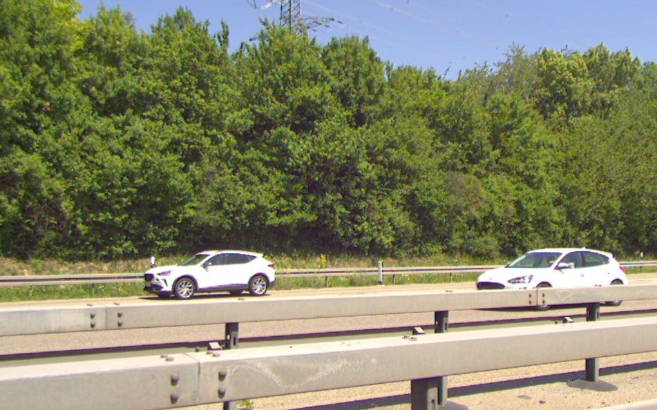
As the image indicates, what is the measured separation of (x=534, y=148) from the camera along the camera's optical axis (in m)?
48.2

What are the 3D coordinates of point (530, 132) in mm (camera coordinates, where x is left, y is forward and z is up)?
(-14129, 48043, 4822)

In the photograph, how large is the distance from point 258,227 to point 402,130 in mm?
10659

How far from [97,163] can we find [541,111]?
45.1 metres

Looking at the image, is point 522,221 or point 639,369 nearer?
point 639,369

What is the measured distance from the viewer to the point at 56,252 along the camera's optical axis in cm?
2656

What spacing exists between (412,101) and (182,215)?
17341 mm

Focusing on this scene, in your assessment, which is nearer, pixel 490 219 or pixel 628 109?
pixel 490 219

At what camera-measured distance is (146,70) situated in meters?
31.1

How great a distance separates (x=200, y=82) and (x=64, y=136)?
8.40 meters

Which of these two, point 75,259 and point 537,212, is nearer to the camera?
point 75,259

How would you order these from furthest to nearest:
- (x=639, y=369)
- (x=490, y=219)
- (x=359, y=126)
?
(x=490, y=219) > (x=359, y=126) > (x=639, y=369)

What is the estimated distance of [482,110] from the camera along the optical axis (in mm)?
48668

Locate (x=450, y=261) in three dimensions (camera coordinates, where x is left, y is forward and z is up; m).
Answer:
(-6.06, 34.07, -2.73)

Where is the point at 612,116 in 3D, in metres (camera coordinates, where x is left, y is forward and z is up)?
(-23.14, 56.12, 6.92)

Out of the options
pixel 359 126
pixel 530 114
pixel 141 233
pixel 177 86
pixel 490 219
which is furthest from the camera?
pixel 530 114

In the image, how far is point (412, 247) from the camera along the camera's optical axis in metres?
39.0

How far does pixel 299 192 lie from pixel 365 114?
20.7 ft

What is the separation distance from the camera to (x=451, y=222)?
41767 mm

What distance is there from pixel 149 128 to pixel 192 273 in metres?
8.88

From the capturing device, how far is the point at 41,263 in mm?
25703

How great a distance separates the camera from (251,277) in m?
22.7

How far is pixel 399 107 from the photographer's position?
4186 centimetres
